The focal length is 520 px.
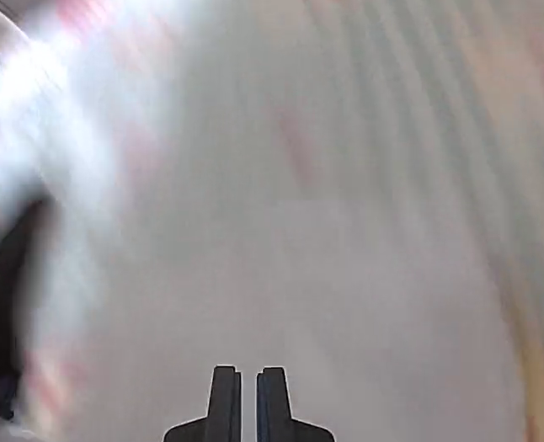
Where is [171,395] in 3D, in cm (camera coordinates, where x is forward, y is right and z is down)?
(37.6, -7.7, 13.3)

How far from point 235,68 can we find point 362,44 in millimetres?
176

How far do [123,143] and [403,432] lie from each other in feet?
1.749

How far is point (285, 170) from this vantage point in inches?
17.29

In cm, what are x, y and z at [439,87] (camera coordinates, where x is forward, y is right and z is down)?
(38.0, 13.0, -10.4)

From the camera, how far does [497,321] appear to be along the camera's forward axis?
260mm

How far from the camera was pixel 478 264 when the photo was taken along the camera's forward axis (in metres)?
0.286

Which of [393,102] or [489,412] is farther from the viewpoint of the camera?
[393,102]

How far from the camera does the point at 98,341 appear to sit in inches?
18.52

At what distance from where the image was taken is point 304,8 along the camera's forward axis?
1.871 feet

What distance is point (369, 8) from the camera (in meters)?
0.493

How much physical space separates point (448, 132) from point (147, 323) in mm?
294

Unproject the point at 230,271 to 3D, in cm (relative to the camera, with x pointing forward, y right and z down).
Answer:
(41.2, -3.3, 4.0)

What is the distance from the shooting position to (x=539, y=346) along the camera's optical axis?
238 millimetres

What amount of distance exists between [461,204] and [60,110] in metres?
0.789

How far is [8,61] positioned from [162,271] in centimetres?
118.1

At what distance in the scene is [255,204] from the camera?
439 mm

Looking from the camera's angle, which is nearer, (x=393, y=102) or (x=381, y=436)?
(x=381, y=436)

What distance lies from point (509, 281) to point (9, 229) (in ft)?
2.171

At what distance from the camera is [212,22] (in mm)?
693

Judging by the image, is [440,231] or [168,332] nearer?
[440,231]

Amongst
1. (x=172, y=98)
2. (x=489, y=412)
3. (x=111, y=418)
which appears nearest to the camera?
(x=489, y=412)

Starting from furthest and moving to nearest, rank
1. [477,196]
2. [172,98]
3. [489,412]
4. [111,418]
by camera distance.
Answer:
[172,98] → [111,418] → [477,196] → [489,412]
